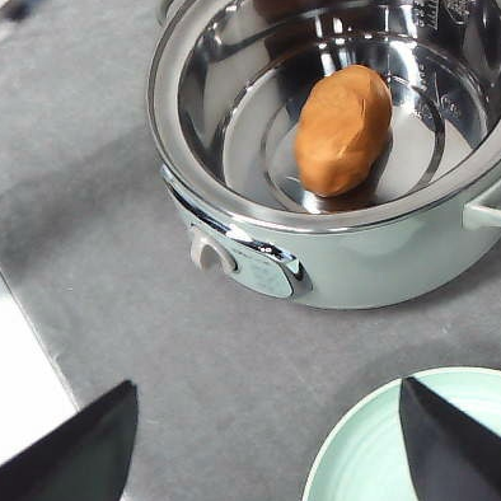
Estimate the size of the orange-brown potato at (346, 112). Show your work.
Real size: about 8.8 cm
Endpoints: (329, 196), (356, 65)
Size in pixels = sqrt((356 - 329)^2 + (196 - 65)^2) = 134 px
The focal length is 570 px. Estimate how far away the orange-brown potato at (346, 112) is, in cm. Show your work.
Distance from the camera = focal length * real size / size in pixels = 570 * 8.8 / 134 = 37.4 cm
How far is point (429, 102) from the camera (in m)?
0.424
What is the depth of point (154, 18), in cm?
59.0
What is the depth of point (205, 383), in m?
0.418
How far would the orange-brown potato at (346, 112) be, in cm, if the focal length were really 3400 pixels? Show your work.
Distance from the camera = focal length * real size / size in pixels = 3400 * 8.8 / 134 = 223.3 cm
